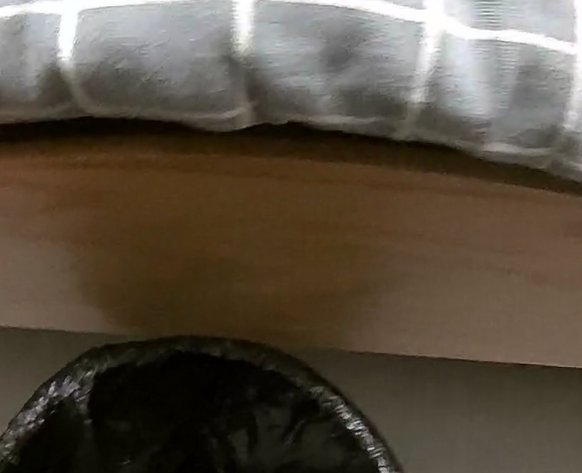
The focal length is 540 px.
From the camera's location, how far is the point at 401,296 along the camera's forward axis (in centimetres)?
26.6

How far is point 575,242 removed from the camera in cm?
21.1

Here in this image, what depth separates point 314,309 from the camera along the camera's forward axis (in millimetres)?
285

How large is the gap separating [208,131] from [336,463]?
0.777 ft

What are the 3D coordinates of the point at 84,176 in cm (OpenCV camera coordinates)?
(-8.2, -2.7, 20.4)

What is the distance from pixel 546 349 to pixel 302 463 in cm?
19.7

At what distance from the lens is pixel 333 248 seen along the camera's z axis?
23.8 centimetres

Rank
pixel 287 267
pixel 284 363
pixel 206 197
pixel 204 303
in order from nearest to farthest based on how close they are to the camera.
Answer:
1. pixel 206 197
2. pixel 287 267
3. pixel 204 303
4. pixel 284 363

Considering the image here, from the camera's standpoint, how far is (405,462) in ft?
1.71

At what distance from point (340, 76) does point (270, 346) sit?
8.63 inches

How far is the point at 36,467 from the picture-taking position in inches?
11.67

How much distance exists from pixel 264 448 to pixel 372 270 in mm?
220

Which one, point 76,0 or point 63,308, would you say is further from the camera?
point 63,308

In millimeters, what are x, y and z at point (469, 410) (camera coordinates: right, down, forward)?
(202, 188, 552)

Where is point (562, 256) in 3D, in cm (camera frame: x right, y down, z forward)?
(12.3, 0.4, 22.1)

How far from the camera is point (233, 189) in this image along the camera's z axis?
0.683 ft

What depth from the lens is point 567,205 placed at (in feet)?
0.64

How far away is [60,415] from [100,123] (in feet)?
0.66

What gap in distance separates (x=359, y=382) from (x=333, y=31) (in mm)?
490

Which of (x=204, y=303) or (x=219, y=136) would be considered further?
(x=204, y=303)

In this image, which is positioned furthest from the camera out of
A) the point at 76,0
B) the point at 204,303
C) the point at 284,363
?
the point at 284,363

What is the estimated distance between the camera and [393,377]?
0.57 m

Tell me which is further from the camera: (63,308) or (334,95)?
(63,308)
